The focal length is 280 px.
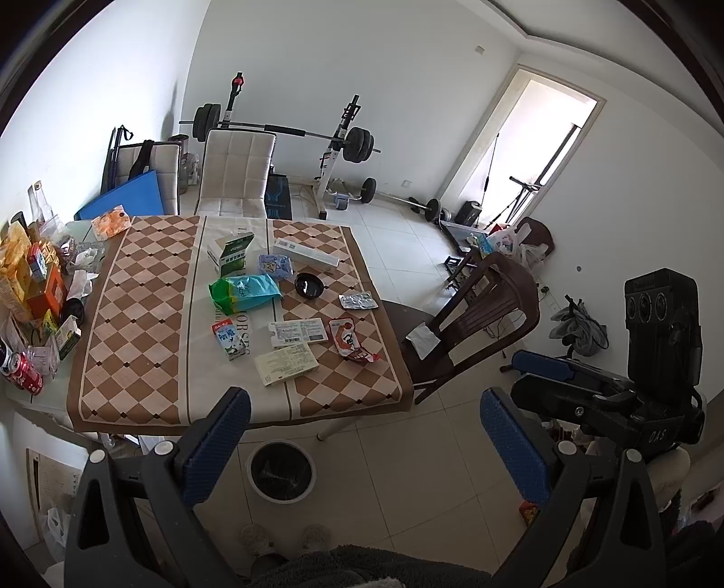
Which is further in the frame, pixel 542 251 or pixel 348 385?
pixel 542 251

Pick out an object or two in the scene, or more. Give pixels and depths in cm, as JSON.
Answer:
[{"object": "bin", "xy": [281, 471], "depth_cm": 95.5}, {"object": "checked table", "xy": [136, 290], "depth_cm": 54.8}, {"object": "green bag", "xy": [245, 292], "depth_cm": 65.0}]

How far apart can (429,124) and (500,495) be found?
335.8 centimetres

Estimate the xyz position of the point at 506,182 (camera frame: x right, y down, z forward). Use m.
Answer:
(1.939, -1.669, 3.143)

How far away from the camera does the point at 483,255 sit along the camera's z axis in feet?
7.142

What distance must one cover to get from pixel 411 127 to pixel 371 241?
1.362 metres

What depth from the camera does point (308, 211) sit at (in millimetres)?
2418

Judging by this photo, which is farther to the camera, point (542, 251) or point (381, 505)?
point (542, 251)

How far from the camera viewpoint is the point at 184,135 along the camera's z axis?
165.9 centimetres

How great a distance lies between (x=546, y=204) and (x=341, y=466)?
2.496 metres

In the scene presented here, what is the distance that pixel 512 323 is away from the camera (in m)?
2.338

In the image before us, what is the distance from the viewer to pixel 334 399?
60.8cm

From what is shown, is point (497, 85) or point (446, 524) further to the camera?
point (497, 85)

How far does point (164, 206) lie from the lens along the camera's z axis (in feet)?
3.526

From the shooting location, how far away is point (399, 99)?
2166 mm

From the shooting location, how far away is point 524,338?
215.4 cm

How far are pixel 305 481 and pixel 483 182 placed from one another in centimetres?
367.6

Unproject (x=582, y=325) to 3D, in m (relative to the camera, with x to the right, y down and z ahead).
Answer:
(1.464, 0.140, 1.428)
